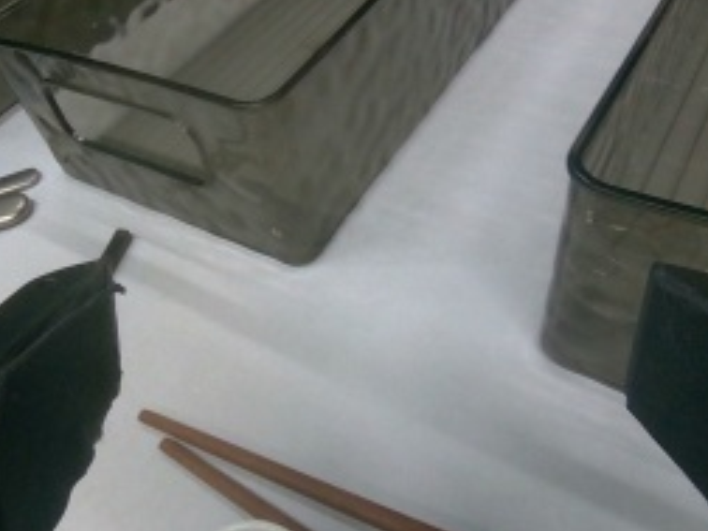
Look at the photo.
Which sits in front relative to the camera, the brown chopsticks at <341, 501> or the spot at pixel <678, 442>?

The spot at pixel <678, 442>

What depth does the camera see the spot at pixel <290, 15> at?

Approx. 35.6 centimetres

What depth does the camera see the spot at pixel <66, 155> at?

Approx. 27.2 centimetres

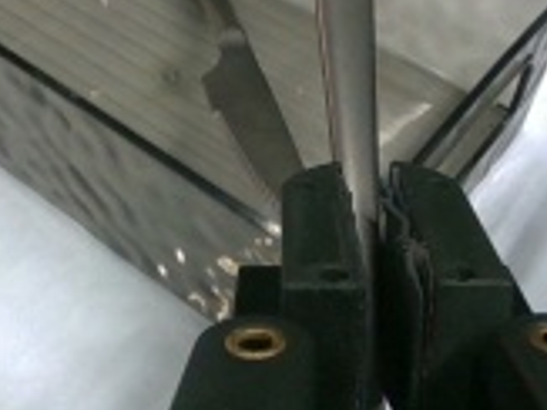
Which sits in front relative to the camera, the metal fork at <347, 35> or the knife at <233, 85>?

The metal fork

What depth does the camera see the spot at pixel <521, 324> at?

Approx. 7.4 centimetres

What depth does the camera see the spot at pixel <41, 149> at?

Approx. 23.8 centimetres

